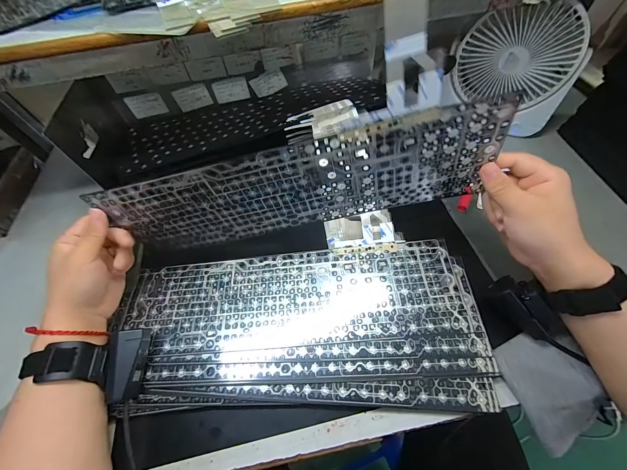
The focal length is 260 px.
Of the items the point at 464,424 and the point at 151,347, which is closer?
the point at 151,347

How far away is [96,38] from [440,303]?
46.2cm

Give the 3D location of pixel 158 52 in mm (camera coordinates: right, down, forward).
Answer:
(-164, -194, 280)

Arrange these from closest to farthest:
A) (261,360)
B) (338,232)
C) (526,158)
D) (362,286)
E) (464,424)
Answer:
(526,158), (261,360), (362,286), (338,232), (464,424)

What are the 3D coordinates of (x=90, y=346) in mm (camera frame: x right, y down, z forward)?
(-236, 118, 280)

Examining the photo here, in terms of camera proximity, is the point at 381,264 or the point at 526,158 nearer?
the point at 526,158

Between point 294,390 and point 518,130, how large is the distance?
22.85 inches

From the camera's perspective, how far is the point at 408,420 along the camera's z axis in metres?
0.28

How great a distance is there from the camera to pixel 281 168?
26.0 cm

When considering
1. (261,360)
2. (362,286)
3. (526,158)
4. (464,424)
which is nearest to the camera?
(526,158)

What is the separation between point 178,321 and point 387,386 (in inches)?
10.23

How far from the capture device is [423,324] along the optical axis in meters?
0.31

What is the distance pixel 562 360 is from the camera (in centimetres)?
29.5

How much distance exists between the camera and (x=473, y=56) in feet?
1.45

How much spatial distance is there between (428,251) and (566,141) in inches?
15.60

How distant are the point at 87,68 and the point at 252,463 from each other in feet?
1.48

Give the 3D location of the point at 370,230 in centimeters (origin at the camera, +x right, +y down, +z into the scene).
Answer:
(8.0, -0.6, 36.8)

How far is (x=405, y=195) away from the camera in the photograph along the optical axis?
30.5cm

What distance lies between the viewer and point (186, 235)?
33.9 centimetres

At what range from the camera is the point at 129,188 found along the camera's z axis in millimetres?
274

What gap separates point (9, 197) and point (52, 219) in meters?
0.14

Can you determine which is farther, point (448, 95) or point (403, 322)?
point (448, 95)

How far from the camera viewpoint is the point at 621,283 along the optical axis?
240 mm
